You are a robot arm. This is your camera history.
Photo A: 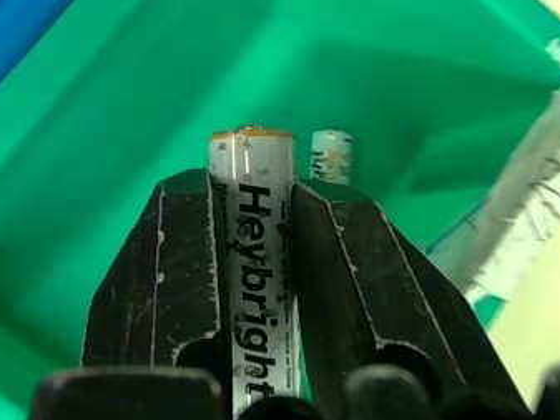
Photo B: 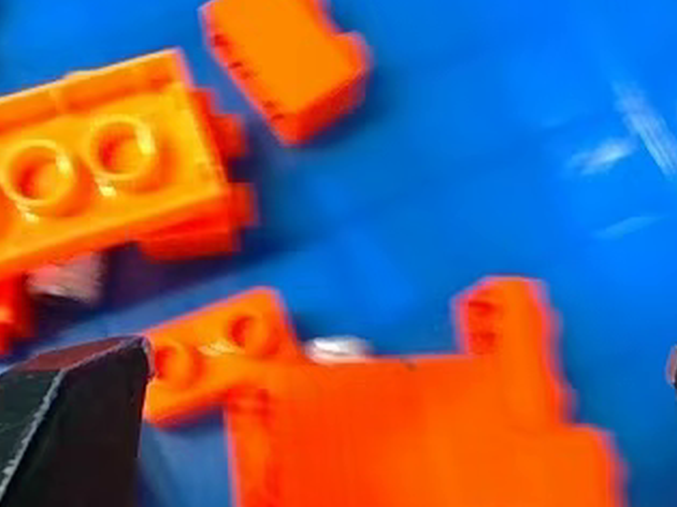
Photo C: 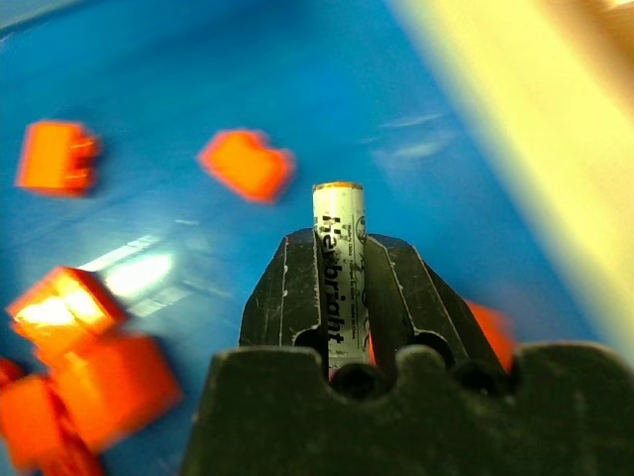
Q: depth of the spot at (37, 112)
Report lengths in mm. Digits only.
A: 195
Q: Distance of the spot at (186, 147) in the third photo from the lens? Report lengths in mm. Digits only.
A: 191
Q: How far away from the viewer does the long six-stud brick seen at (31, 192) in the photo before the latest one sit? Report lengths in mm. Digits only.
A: 148
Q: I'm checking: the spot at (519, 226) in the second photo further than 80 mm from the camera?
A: Yes.
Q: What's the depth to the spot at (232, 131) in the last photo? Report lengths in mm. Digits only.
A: 194
